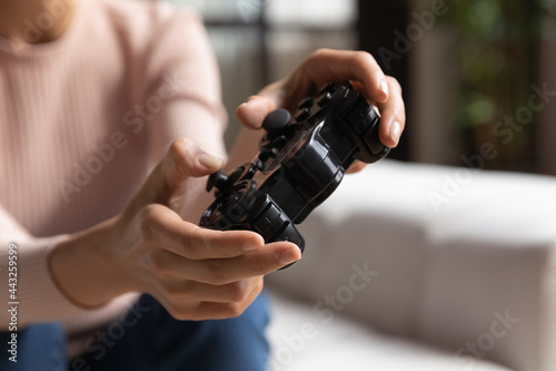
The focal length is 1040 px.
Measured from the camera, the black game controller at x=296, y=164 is 69.3 cm away.
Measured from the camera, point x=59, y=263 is 83.7 cm away.
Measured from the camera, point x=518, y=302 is 93.1 cm away.
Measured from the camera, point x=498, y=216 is 100.5 cm away.
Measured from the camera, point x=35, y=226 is 102.4 cm away.
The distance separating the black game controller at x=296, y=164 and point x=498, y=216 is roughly 37.4 cm.
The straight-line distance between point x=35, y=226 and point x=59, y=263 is 19.9 cm.
